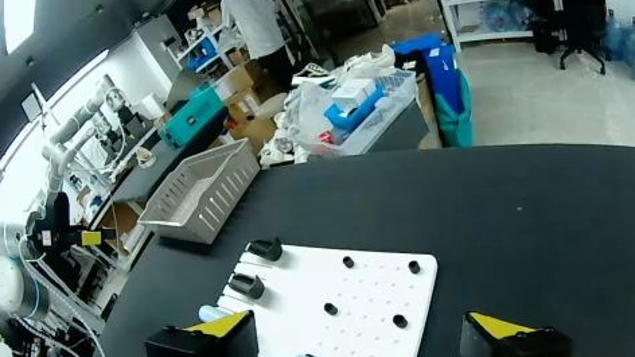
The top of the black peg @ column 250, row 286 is 40 mm above the table.
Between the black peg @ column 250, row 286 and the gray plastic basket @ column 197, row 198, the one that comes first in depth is the black peg.
